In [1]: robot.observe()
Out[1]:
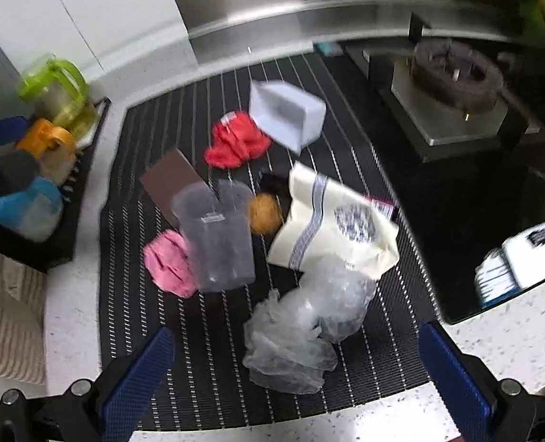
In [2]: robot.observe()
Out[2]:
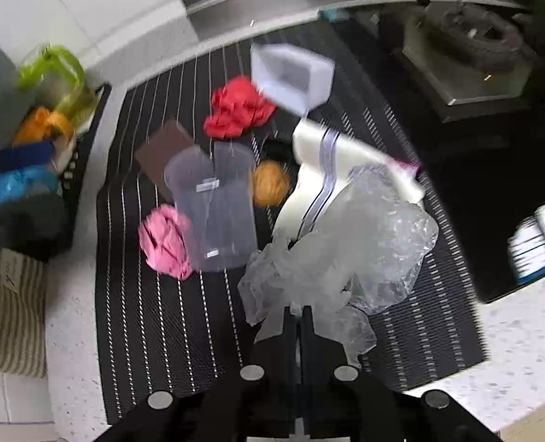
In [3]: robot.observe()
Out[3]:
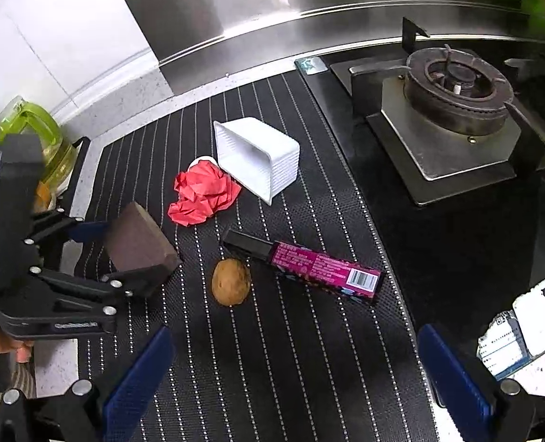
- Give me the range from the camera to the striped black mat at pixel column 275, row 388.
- 180 millimeters
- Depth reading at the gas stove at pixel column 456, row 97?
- 215 millimeters
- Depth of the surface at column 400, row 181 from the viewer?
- 229 millimeters
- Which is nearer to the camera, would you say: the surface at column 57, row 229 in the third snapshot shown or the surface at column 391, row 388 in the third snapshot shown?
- the surface at column 391, row 388 in the third snapshot shown
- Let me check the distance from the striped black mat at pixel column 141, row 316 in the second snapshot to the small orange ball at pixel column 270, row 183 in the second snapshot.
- 150 millimeters
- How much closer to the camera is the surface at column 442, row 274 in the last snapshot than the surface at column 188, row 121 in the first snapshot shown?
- 169 millimeters
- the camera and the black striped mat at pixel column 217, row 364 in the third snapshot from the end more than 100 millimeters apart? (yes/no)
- yes
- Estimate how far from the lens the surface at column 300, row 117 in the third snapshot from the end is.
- 265 millimeters
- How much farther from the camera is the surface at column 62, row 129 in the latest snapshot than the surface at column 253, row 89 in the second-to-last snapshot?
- 140 millimeters
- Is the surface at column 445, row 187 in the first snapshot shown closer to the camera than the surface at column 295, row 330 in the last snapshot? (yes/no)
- no
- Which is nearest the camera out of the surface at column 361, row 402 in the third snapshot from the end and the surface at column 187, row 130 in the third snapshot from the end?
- the surface at column 361, row 402 in the third snapshot from the end
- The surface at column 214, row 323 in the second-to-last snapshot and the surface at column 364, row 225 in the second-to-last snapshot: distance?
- 133 millimeters
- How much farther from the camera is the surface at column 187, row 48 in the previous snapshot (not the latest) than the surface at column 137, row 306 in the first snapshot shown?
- 148 millimeters
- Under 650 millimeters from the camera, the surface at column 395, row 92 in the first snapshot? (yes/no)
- yes
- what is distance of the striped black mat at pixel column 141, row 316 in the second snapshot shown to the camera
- 216 millimeters
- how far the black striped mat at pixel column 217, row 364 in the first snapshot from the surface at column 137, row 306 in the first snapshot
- 97 millimeters
